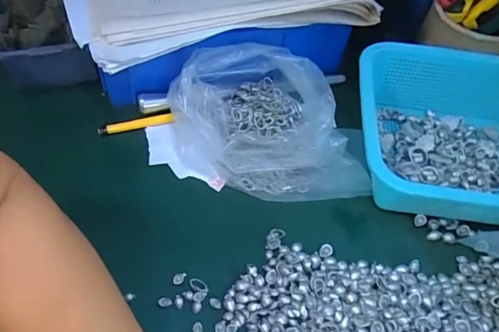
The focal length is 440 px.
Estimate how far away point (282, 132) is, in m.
0.399
